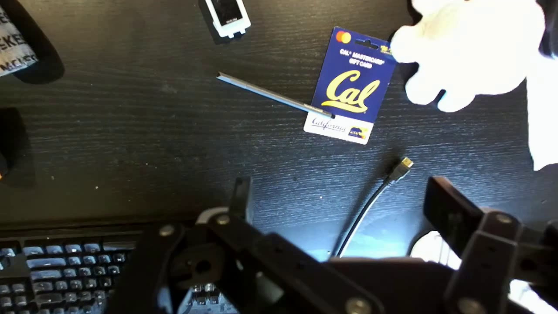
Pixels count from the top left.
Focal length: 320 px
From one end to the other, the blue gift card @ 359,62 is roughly 13.3 centimetres.
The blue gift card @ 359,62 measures 9.1 centimetres across.
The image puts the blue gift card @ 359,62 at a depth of 40.0 centimetres.
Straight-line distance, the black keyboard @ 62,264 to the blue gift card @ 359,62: 47.6 centimetres.
